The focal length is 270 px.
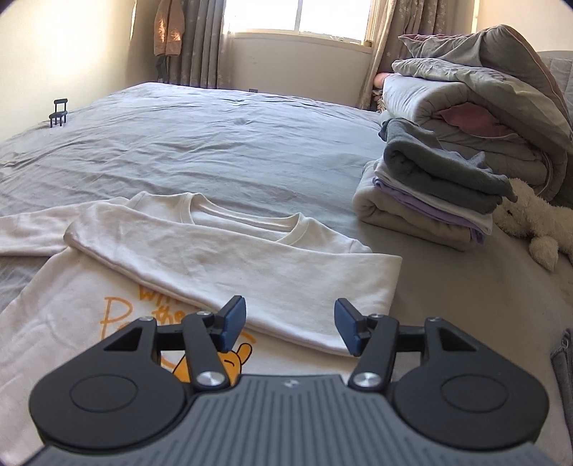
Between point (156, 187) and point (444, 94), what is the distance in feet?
1.96

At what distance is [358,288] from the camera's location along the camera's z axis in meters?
0.23

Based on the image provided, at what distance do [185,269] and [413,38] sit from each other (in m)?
1.14

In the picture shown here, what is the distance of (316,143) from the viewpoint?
0.62 meters

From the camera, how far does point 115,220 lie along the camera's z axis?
0.26 m

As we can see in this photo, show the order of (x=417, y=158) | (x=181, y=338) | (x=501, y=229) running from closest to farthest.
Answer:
(x=181, y=338), (x=417, y=158), (x=501, y=229)

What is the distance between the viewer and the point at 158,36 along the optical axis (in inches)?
64.02

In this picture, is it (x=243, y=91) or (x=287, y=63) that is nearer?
(x=243, y=91)

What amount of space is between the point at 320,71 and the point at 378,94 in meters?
0.61

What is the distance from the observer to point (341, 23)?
178.7 cm

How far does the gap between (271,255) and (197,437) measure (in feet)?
0.74

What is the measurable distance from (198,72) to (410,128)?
2.41 metres

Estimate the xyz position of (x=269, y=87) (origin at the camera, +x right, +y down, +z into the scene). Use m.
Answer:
(-0.177, -1.372, 2.151)

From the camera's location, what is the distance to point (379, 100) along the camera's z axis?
169.2 centimetres

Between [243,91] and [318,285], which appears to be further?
[243,91]

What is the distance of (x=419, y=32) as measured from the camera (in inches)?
58.74

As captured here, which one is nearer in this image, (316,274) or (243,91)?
(316,274)

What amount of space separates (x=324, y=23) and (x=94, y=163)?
2378 mm

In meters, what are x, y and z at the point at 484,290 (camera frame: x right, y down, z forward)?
(0.246, 0.065, 0.266)

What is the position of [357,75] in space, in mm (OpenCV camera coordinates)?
(590, -1403, 1942)

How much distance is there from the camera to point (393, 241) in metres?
0.33

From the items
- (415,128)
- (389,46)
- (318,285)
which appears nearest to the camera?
(318,285)

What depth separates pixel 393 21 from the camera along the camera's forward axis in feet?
4.83
